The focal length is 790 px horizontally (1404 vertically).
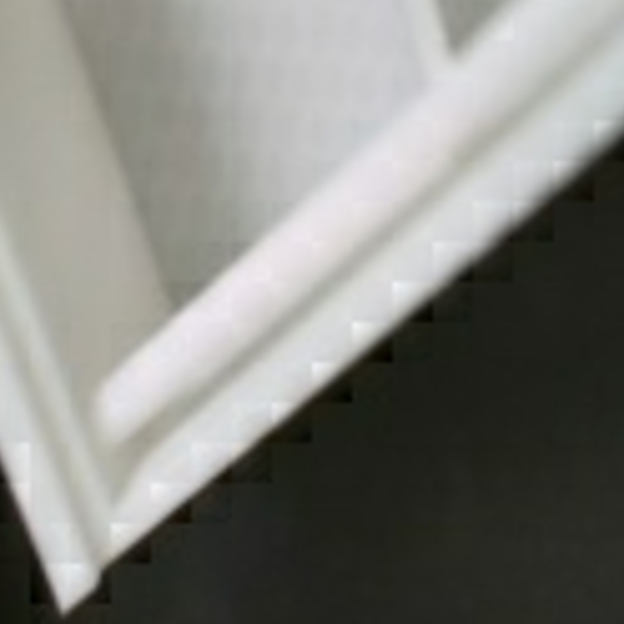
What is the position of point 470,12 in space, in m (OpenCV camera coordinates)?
(0.032, -0.034, 0.164)

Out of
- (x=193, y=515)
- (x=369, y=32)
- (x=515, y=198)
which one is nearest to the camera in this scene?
(x=515, y=198)

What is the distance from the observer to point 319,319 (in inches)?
4.70

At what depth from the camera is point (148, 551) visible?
0.187 meters

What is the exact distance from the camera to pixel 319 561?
0.612 feet

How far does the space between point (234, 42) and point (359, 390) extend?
51mm

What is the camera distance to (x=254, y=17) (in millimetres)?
164

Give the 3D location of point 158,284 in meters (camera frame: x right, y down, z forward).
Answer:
(-0.033, -0.003, 0.172)

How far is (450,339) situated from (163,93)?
69 millimetres

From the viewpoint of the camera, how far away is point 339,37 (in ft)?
0.540

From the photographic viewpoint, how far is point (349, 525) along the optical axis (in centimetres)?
18.5

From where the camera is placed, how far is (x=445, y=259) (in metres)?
0.114

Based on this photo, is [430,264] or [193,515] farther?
[193,515]

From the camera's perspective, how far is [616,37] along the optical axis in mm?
115

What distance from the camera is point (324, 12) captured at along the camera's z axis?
164mm

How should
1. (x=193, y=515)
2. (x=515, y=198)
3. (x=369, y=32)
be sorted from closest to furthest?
(x=515, y=198)
(x=369, y=32)
(x=193, y=515)

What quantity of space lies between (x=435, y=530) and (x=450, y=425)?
0.60 inches

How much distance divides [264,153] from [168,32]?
0.079 feet

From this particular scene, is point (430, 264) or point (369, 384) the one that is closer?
point (430, 264)

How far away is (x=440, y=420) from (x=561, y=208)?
0.037 metres

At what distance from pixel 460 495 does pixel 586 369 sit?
1.26 inches

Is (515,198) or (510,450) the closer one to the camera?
(515,198)

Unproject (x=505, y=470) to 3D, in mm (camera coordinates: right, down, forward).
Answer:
(44, 20, 181)
